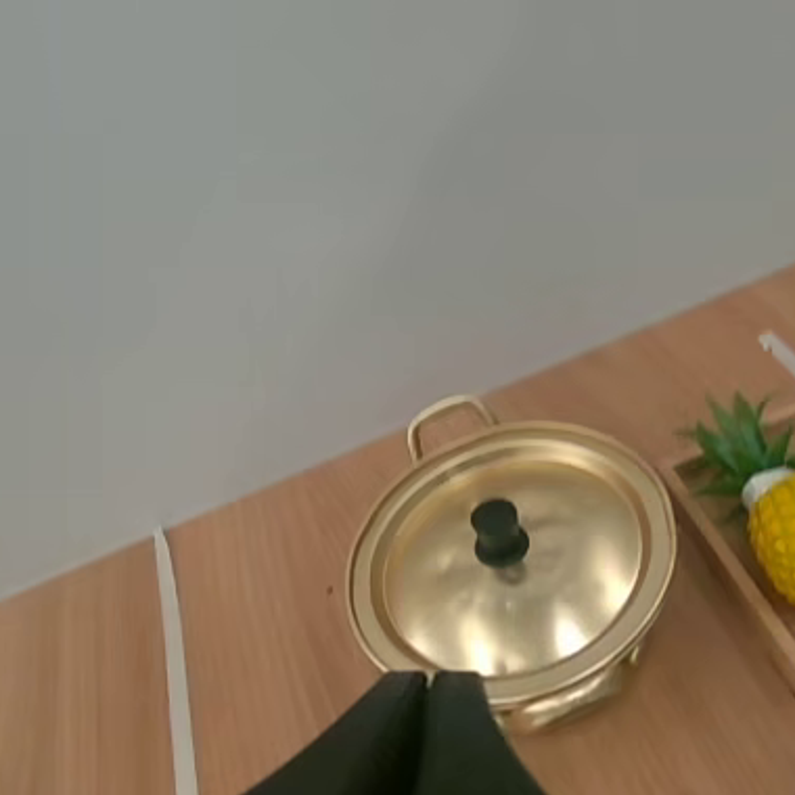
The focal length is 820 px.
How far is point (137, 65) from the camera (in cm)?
38.6
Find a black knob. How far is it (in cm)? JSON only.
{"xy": [501, 538], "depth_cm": 38.8}
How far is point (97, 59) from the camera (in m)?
0.379
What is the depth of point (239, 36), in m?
0.394
